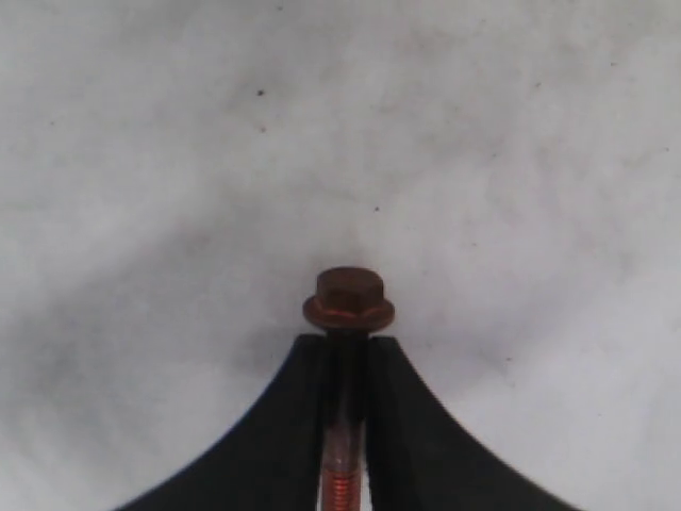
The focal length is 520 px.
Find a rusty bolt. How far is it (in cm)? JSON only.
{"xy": [348, 302], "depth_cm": 10.7}
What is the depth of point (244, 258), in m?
0.119
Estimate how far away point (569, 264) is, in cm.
14.6
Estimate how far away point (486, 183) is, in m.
0.133
